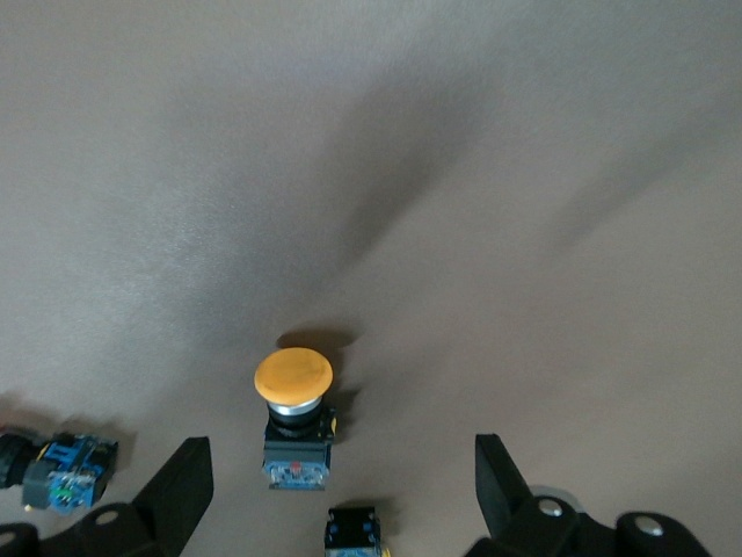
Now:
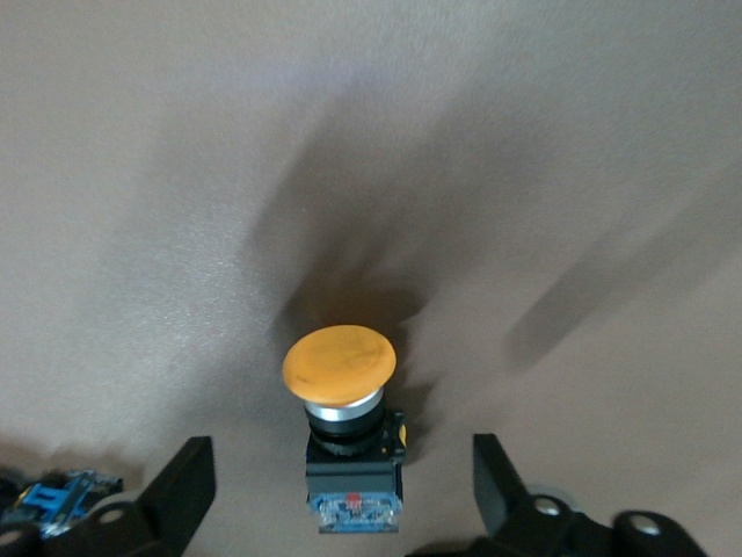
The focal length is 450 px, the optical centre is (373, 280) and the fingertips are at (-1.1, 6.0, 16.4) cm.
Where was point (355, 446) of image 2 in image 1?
[300, 431]
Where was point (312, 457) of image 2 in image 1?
[269, 437]
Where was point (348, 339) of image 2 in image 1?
[301, 360]
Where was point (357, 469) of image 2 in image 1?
[300, 446]
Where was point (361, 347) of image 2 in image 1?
[309, 367]
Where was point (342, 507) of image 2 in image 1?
[287, 471]
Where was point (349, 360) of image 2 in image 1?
[300, 375]
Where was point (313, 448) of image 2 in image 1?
[270, 431]
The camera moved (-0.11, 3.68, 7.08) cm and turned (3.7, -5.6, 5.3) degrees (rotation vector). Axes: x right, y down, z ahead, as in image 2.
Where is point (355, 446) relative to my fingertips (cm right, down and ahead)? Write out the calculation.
Same point in image 1: (300, 431)
Lens distortion: small
Without the rotation = (300, 431) rotated by (-3.7, 5.6, -5.3) degrees = (359, 467)
Shift in y = 467 - 446 = 21 px
Pixels from centre = 467 - 280 = 187 px
Depth = (focal length * move down - pixels from centre * move ahead) / shift = (450 * 3.68 - 187 * 7.08) / 21 = (1656 - 1323.96) / 21 = 332.04 / 21 = 15.8 cm
Right of the camera = (x - centre x) * depth / focal length = (355 - 373) * 15.8 / 450 = -0.6 cm
Down from the camera = (y - centre y) * depth / focal length = (446 - 280) * 15.8 / 450 = 5.8 cm
From the fingertips = (right, down, depth) - fingertips = (-0.6, 5.8, 15.8) - (-1.1, 6.0, 16.4) = (0.5, -0.2, -0.6) cm
Would the fingertips close on that exact spot? yes
